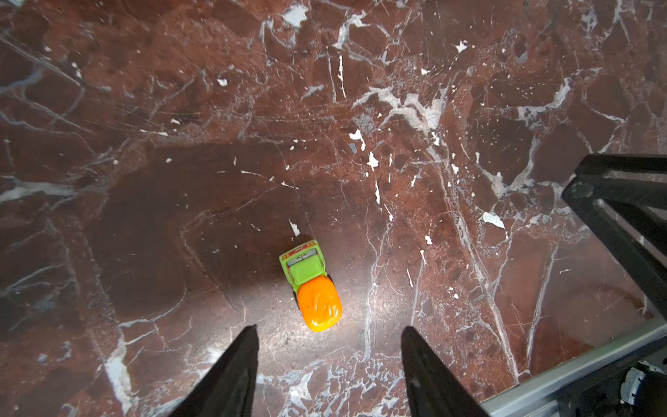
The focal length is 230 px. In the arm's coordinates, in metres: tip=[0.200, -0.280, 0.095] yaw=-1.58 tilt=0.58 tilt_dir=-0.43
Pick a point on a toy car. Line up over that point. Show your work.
Toy car: pixel (312, 285)
Where the gripper would land: (307, 301)
Error right in the image ≈ 0.004 m
Error up in the image ≈ 0.008 m
Image right, in the arm's axes = (cos(yaw), sin(yaw)) = (cos(-1.58), sin(-1.58)) = (-0.009, -1.000)
Image up, in the arm's axes = (-sin(yaw), cos(yaw)) = (1.000, -0.009)
Move = error right * image right + error up * image up = 0.004 * (-0.009, -1.000) + 0.008 * (1.000, -0.009) = (0.008, -0.004) m
Target = tip + move = (0.200, -0.280) + (0.008, -0.004) = (0.208, -0.284) m
Distance to move = sqrt(0.008^2 + (-0.004)^2) = 0.009 m
Already lined up (within 0.02 m)? 0.009 < 0.02, so yes
